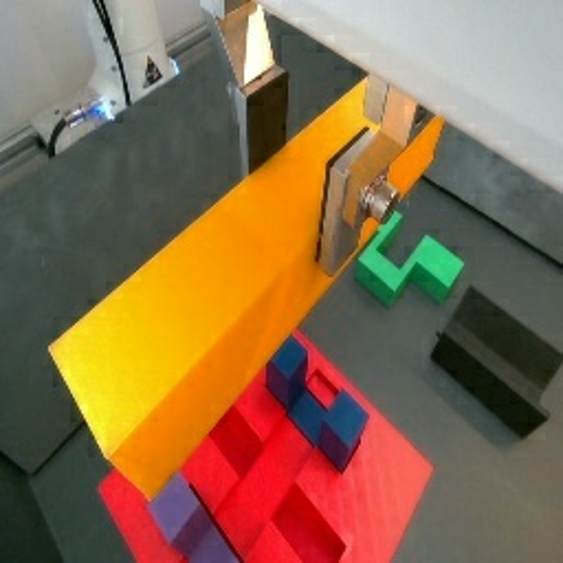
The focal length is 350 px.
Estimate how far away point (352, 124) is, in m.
0.178
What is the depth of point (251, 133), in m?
0.147
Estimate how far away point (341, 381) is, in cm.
37.4
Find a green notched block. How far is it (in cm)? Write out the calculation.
Position in the image: (432, 267)
Edges: (385, 301), (431, 237)
Size in pixels = sqrt((431 - 385)^2 + (301 - 237)^2) = 79 px
Actual size ≈ 10.4 cm
Depth = focal length * actual size / size in pixels = 350 * 10.4 / 79 = 46.1 cm
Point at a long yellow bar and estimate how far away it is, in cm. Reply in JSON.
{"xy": [150, 370], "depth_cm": 11.0}
